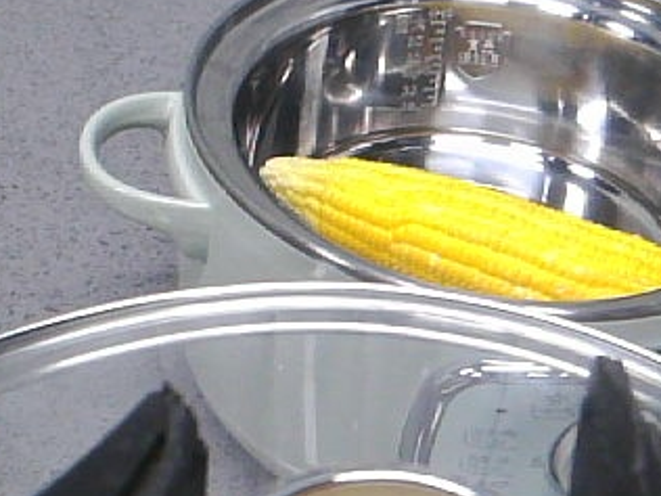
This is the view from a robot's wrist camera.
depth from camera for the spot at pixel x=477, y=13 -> 46.4 cm
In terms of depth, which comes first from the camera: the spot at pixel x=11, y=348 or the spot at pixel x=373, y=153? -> the spot at pixel x=11, y=348
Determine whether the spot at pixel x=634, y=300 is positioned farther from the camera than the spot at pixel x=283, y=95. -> no
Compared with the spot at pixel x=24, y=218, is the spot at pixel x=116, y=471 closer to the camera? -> yes
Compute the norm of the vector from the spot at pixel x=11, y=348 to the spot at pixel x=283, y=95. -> 25.4 cm
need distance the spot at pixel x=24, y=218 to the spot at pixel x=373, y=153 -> 18.1 cm
